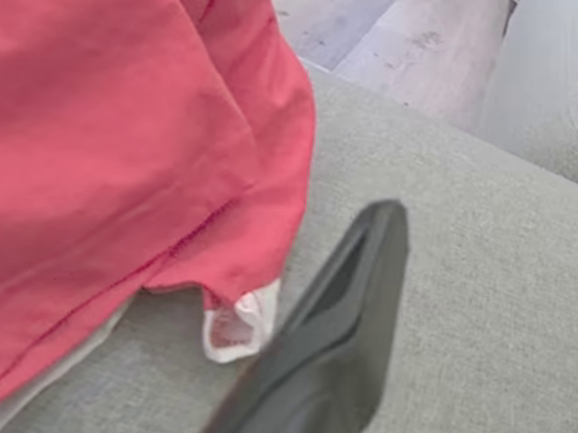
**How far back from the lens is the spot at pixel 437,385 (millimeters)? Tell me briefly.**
The camera sees the spot at pixel 437,385 at a depth of 261 millimeters.

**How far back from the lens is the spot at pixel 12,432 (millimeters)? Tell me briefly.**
The camera sees the spot at pixel 12,432 at a depth of 221 millimeters.

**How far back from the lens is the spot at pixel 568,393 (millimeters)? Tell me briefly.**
The camera sees the spot at pixel 568,393 at a depth of 271 millimeters.

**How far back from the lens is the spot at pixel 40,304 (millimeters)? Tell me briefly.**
The camera sees the spot at pixel 40,304 at a depth of 228 millimeters.

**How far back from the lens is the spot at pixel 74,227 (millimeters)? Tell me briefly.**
The camera sees the spot at pixel 74,227 at a depth of 230 millimeters.

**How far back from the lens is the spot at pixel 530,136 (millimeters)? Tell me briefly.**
The camera sees the spot at pixel 530,136 at a depth of 685 millimeters.

